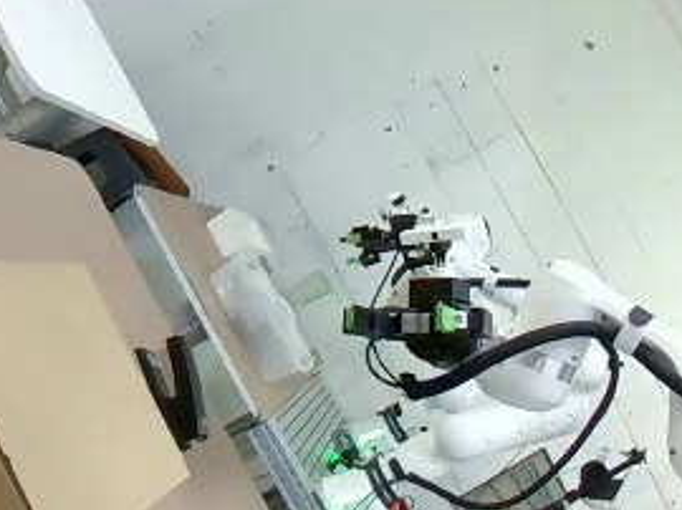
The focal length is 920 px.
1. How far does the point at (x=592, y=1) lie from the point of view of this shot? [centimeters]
323.7 centimeters, roughly.
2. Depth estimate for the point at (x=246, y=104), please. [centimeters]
It's 333.0 centimeters away.
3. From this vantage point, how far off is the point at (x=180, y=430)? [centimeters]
91.4 centimeters, roughly.
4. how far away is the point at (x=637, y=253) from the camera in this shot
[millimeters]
It's roughly 3275 millimeters from the lens.
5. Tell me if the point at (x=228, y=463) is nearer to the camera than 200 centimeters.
Yes.
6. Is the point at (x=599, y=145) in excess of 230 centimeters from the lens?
Yes.
